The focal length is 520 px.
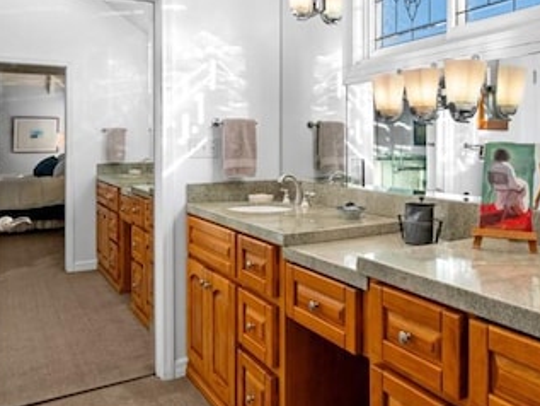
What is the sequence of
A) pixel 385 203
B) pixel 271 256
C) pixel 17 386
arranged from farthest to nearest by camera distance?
1. pixel 17 386
2. pixel 385 203
3. pixel 271 256

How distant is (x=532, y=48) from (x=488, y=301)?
3.44 feet

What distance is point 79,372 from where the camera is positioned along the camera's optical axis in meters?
2.93

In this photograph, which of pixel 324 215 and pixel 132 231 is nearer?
pixel 324 215

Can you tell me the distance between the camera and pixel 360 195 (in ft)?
8.33

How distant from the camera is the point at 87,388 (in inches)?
113

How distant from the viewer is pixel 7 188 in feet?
8.92

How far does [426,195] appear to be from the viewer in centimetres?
215

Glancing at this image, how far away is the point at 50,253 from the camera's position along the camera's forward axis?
2926 millimetres

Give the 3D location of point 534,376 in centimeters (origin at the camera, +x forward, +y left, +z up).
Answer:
(100, -52, -33)

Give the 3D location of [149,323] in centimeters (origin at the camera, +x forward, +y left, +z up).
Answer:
(311, 65, -65)

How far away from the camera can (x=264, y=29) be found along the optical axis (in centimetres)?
309

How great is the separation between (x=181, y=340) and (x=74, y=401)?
563mm

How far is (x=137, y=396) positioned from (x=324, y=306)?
1509 mm

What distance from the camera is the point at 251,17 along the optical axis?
304 centimetres

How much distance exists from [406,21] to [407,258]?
52.7 inches

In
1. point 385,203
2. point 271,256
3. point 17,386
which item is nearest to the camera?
point 271,256

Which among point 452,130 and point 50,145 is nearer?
point 452,130

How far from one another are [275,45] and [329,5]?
55cm

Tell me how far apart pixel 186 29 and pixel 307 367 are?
6.14 ft

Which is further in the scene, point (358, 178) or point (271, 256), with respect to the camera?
point (358, 178)

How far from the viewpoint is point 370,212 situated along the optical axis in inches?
97.0

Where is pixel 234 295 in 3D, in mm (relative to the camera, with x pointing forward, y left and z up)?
(2332, 138, -388)
